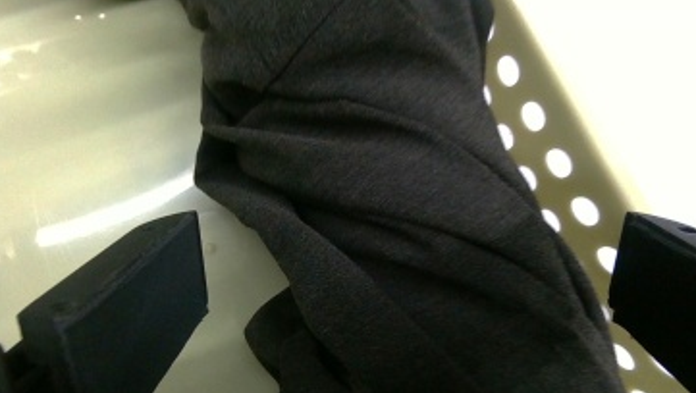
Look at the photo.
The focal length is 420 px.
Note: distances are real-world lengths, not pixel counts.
Between the spot at x=467, y=313 and the spot at x=255, y=305, the distance is 8.7 cm.
The distance separating the spot at x=621, y=37 and the spot at x=267, y=280 is roughly 22.5 cm.
Measured from the camera, the spot at x=20, y=51 sits behind the spot at x=668, y=295 by 9.9 cm.
The Euclidean distance from the spot at x=668, y=295 to the spot at x=467, y=320 measures 4.1 cm.
In this image, the depth of the spot at x=467, y=320 is roughly 9.7 cm.
